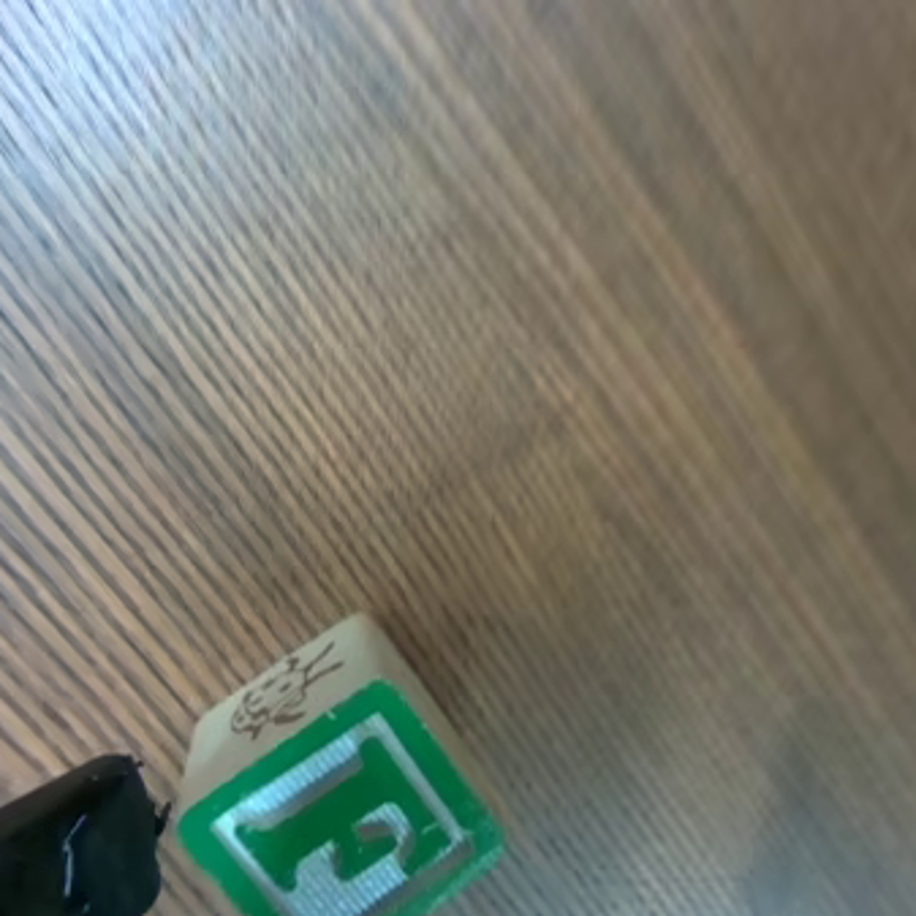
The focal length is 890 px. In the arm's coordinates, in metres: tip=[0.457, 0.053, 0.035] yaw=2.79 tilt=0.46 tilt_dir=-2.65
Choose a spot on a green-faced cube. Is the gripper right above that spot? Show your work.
Green-faced cube: at (341, 830)
Spot straight below the gripper: (479, 670)
Offset right in the image: about -0.024 m
Offset up in the image: about -0.007 m
Image right, in the arm's axes = (cos(yaw), sin(yaw)) = (cos(2.79), sin(2.79)) = (-0.939, 0.344)
Image up, in the arm's axes = (-sin(yaw), cos(yaw)) = (-0.344, -0.939)
Move = offset right * image right + offset up * image up = -0.024 * (-0.939, 0.344) + (-0.007) * (-0.344, -0.939) = (0.025, -0.002) m
Goal = tip + move = (0.457, 0.053) + (0.025, -0.002) = (0.482, 0.051) m
Distance to move = sqrt(0.025^2 + (-0.002)^2) = 0.025 m
Lined up (within 0.02 m)? 0.025 >= 0.02, so no
